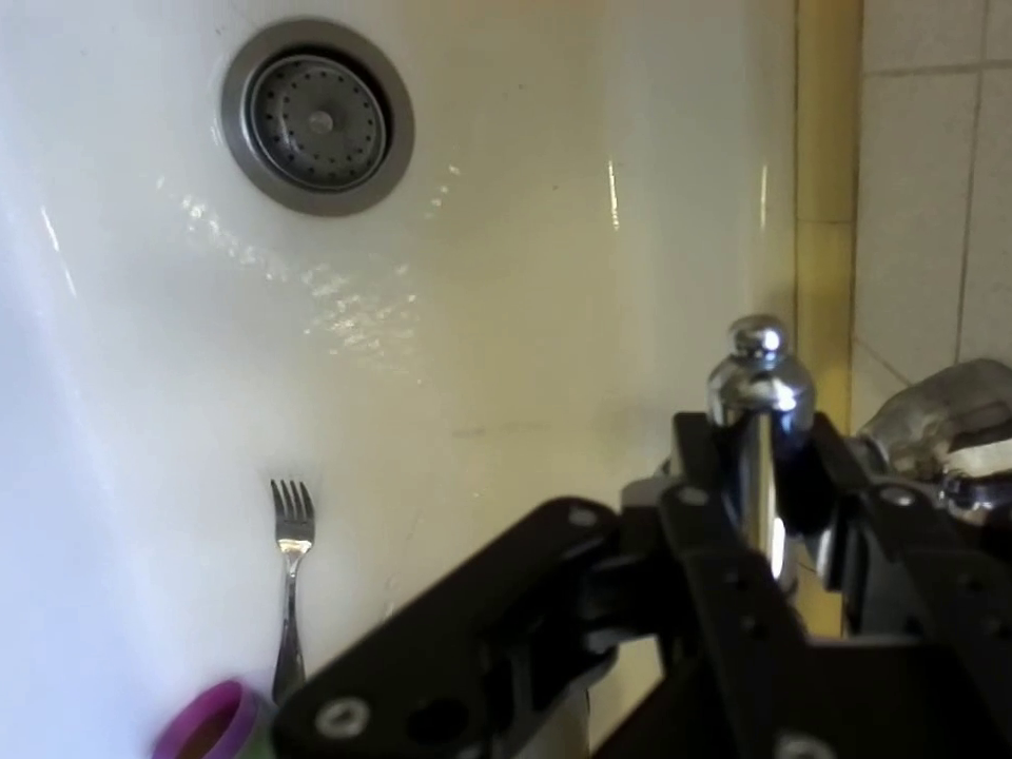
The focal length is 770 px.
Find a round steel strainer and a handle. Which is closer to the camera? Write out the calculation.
Round steel strainer: pixel (314, 109), depth ≈ 49.4 cm
Handle: pixel (291, 652), depth ≈ 63.3 cm
Depths: 49.4 < 63.3
Closer: round steel strainer
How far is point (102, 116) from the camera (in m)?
0.481
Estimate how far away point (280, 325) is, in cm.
53.9
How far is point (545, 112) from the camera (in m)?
0.506
